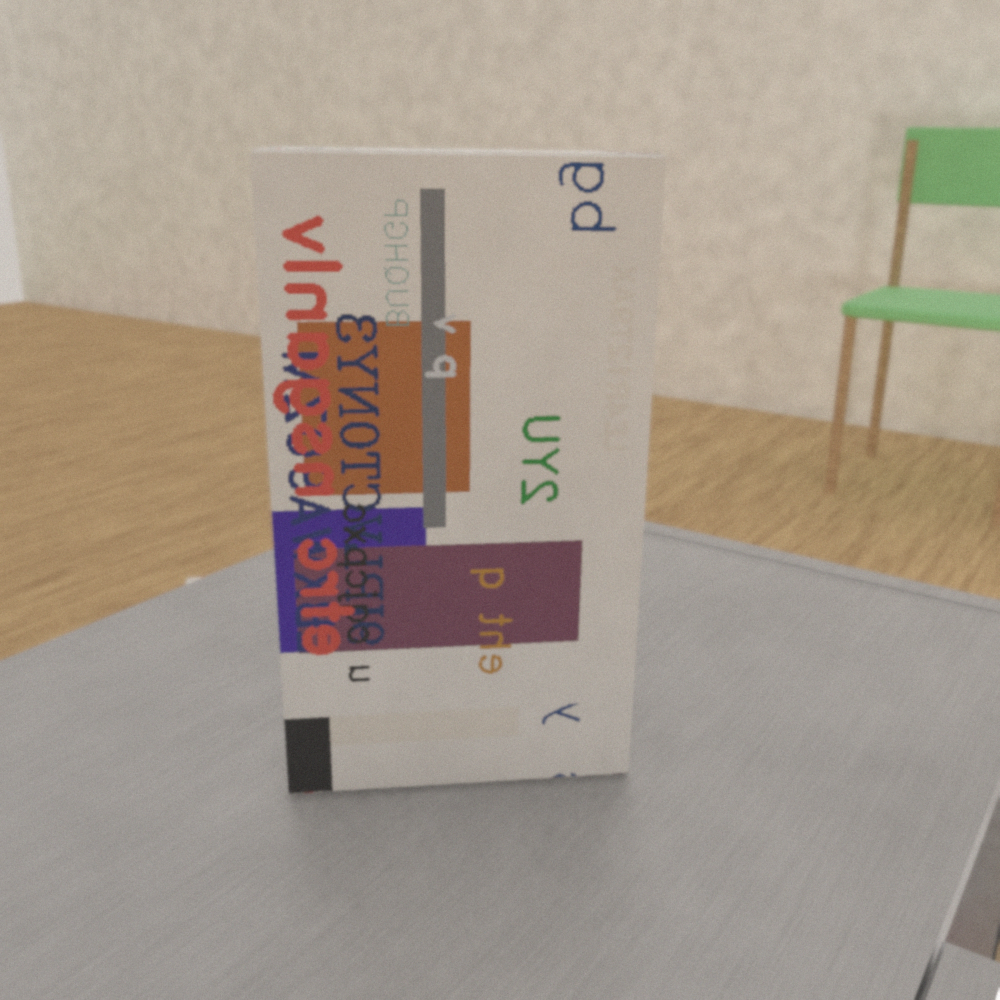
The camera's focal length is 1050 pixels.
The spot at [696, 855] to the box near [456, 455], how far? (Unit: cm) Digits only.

11.4

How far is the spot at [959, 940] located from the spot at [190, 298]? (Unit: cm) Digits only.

463.0

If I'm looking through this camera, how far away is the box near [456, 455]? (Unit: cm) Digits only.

25.4

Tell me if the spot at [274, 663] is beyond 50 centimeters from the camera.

No

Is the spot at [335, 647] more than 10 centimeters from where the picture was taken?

Yes

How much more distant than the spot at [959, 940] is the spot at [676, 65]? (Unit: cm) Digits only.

276.8

